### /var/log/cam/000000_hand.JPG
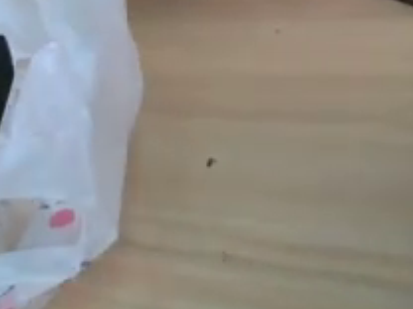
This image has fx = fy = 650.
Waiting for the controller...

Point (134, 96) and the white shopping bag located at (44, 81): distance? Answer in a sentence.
Going straight from point (134, 96) to the white shopping bag located at (44, 81) covers 6.0 cm.
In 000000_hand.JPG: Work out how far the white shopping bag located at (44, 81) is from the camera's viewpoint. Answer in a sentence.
The camera sees the white shopping bag located at (44, 81) at a depth of 28.4 cm.
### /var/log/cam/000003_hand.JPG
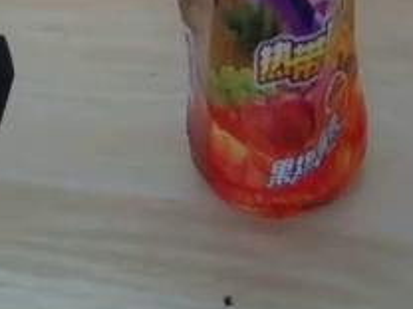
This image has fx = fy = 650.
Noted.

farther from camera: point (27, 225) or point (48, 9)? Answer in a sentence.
In terms of distance to the camera, between point (27, 225) and point (48, 9) the larger belongs to point (48, 9).
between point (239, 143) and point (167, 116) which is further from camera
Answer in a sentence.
When point (239, 143) and point (167, 116) are compared by camera distance, the farther is point (167, 116).
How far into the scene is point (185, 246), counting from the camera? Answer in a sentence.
Point (185, 246) has a depth from the camera of 22.0 cm.
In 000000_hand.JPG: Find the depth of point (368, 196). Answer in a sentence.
The distance from the camera to point (368, 196) is 28.4 cm.
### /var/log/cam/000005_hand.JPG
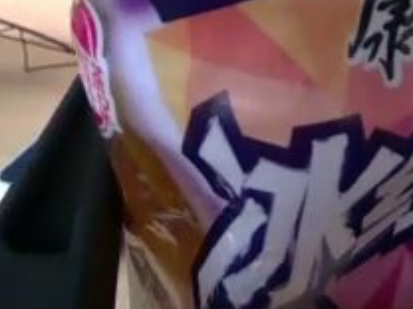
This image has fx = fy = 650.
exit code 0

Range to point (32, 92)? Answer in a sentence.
The camera's distance to point (32, 92) comes out to 71.5 cm.
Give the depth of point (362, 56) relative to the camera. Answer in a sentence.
Measured from the camera, point (362, 56) is 6.7 cm away.
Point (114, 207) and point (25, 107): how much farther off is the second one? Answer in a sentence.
How much farther point (25, 107) is than point (114, 207) from the camera: 58.8 cm.
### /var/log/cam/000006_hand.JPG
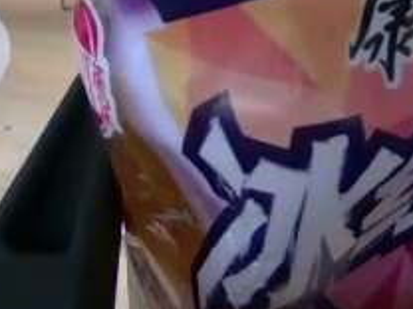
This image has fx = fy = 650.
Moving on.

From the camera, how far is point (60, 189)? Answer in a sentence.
The z-distance from the camera to point (60, 189) is 9.4 cm.
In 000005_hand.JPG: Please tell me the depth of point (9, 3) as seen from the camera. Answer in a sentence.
The camera is separated from point (9, 3) by 86.9 cm.
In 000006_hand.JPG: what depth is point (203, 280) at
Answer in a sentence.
Point (203, 280) has a depth from the camera of 8.9 cm.
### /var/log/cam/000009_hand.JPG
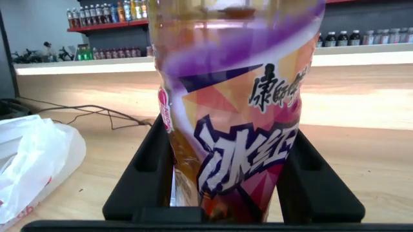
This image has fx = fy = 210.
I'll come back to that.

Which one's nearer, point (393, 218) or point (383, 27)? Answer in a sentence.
Looking at point (393, 218) and point (383, 27), what sits nearer the lens is point (393, 218).
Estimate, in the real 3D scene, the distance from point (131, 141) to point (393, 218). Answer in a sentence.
The 3D distance between point (131, 141) and point (393, 218) comes to 46.3 cm.
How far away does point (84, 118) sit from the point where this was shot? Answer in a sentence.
In camera coordinates, point (84, 118) has a depth of 63.4 cm.
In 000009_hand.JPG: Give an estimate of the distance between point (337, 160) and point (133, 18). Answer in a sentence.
Going straight from point (337, 160) to point (133, 18) covers 198.6 cm.
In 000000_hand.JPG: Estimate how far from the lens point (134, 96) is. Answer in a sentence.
Point (134, 96) appears at a camera distance of 33.4 cm.
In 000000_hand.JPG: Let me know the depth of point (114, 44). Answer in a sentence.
The camera sees point (114, 44) at a depth of 32.5 cm.
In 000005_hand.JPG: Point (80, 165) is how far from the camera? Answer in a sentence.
The distance from the camera to point (80, 165) is 9.7 cm.
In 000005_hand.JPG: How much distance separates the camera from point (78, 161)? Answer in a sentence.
Point (78, 161) is at a depth of 9.7 cm.
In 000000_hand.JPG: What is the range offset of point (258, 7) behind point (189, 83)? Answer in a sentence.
The difference in camera distance, point (258, 7) minus point (189, 83), is 6.1 cm.
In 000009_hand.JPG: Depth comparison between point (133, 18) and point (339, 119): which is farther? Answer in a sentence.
Of the pair point (133, 18) and point (339, 119), the one farther out is point (133, 18).
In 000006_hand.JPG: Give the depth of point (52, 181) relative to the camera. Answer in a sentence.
The estimated depth of point (52, 181) from the camera is 9.5 cm.
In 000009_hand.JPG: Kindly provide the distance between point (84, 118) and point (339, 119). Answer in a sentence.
The segment joining point (84, 118) and point (339, 119) has a length of 68.2 cm.
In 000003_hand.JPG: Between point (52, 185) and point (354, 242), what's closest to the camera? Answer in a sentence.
Weighing point (52, 185) against point (354, 242) for camera distance, the nearer is point (354, 242).
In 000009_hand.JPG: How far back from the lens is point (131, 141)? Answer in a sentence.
The z-distance from the camera to point (131, 141) is 48.1 cm.
